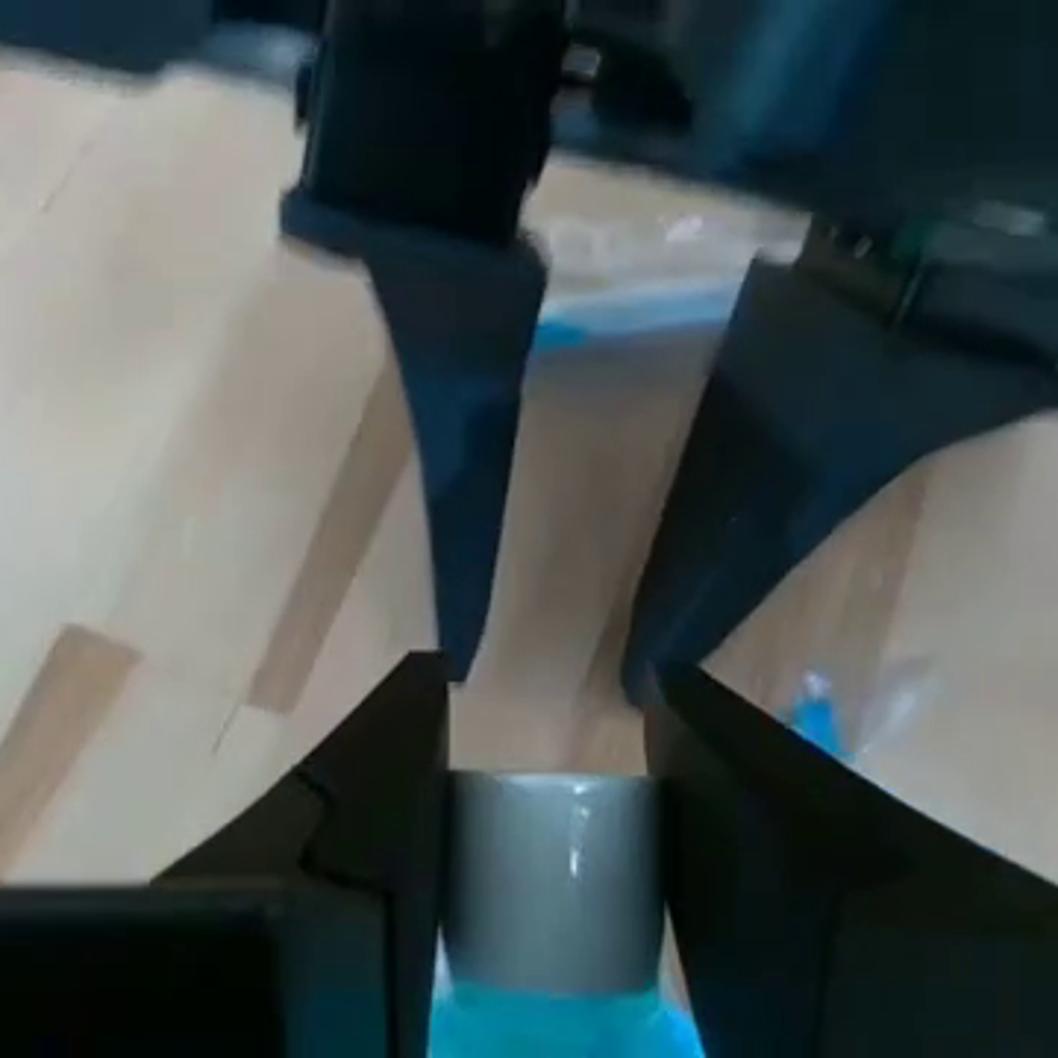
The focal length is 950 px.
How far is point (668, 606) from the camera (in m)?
0.15
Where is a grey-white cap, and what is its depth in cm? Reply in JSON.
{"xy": [556, 891], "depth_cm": 8.6}
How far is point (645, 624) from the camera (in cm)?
15.2
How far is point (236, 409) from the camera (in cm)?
17.9
